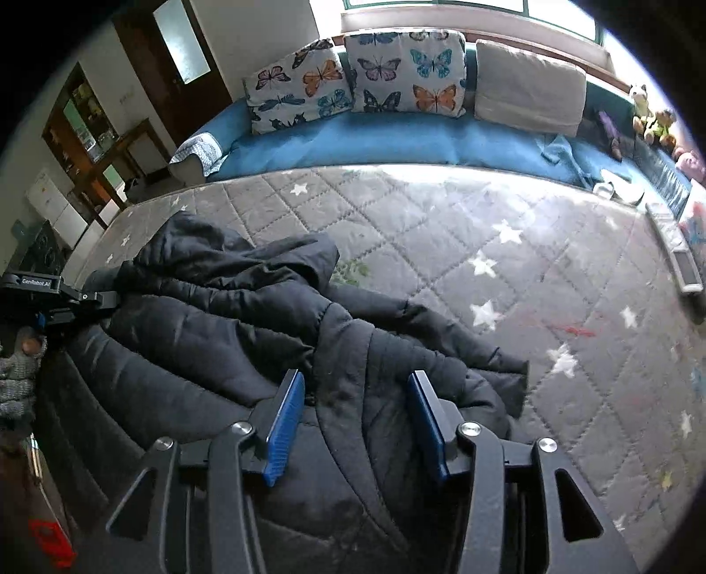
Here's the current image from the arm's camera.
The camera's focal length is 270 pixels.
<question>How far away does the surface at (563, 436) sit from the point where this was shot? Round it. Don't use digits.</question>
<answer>Thirteen centimetres.</answer>
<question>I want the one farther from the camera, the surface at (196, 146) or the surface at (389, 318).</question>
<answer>The surface at (196, 146).</answer>
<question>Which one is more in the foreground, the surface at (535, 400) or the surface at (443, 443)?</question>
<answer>The surface at (443, 443).</answer>
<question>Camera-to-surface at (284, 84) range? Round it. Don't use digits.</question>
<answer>One hundred twenty-four centimetres.</answer>
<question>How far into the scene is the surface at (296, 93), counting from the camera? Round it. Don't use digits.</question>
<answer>One hundred twenty-seven centimetres.</answer>
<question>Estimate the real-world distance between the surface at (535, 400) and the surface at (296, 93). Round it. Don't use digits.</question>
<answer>One hundred eighty-three centimetres.</answer>
